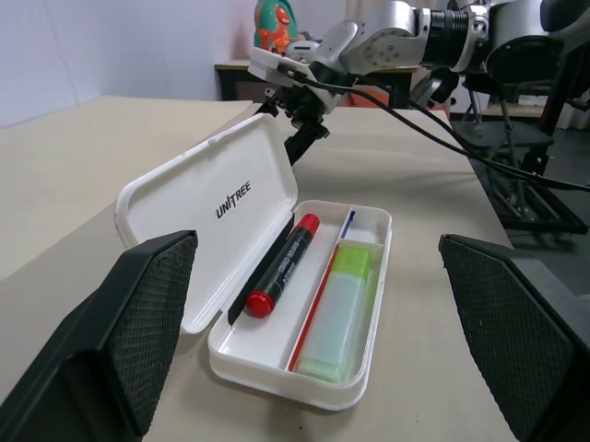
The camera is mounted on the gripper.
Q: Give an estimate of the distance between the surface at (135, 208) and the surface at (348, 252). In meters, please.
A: 0.165 meters
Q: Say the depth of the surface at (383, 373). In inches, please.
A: 8.0 inches
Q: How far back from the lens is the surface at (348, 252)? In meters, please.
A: 0.286 meters
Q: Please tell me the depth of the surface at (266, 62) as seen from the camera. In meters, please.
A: 0.362 meters
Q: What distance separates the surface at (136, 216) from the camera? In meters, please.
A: 0.177 meters
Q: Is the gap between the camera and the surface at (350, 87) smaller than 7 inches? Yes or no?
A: no
